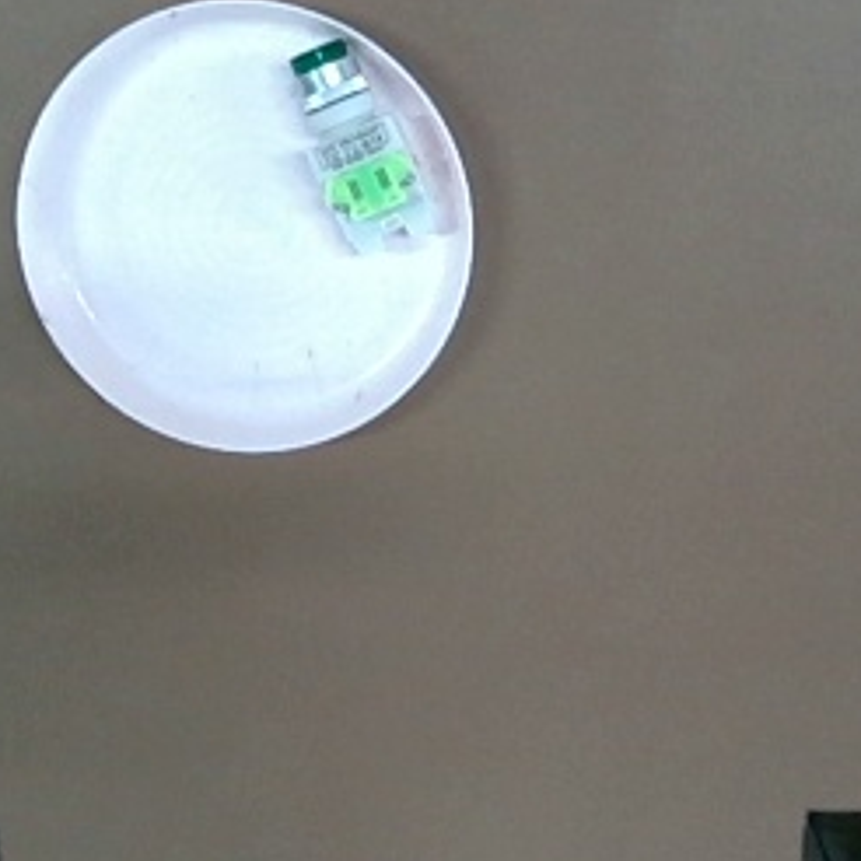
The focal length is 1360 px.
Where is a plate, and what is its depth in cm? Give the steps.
Pixel: (201, 292)
Opposite edges: (19, 224), (470, 224)
Apparent size = 470 - 19 = 451 px
Real size ~ 18.4 cm
Depth = focal length * real size / apparent size = 1360 * 18.4 / 451 = 55.5 cm
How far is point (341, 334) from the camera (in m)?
0.57
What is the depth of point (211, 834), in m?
0.62
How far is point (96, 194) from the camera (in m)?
0.56
